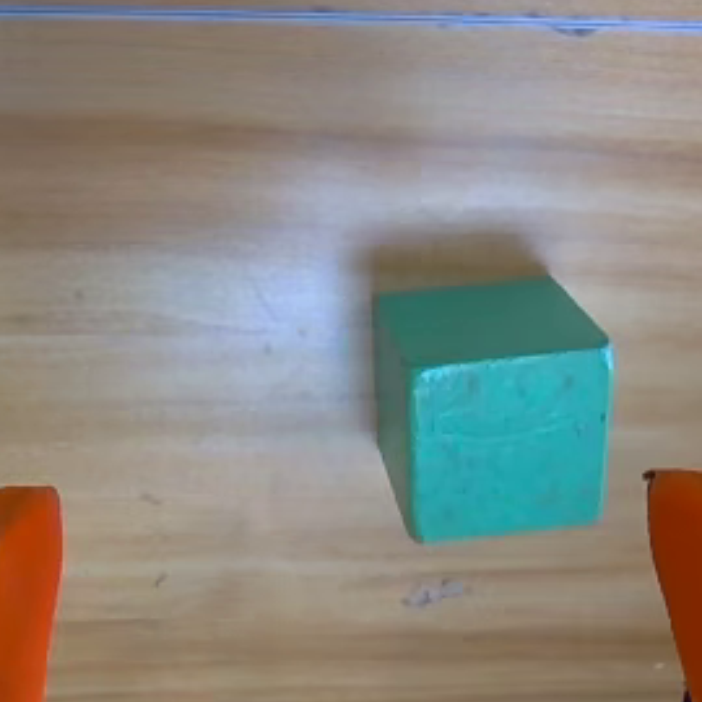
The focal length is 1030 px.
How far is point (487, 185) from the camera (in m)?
0.217
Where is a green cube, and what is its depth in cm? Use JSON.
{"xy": [490, 406], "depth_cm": 19.6}
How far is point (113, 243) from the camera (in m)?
0.216
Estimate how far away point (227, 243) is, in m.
0.218
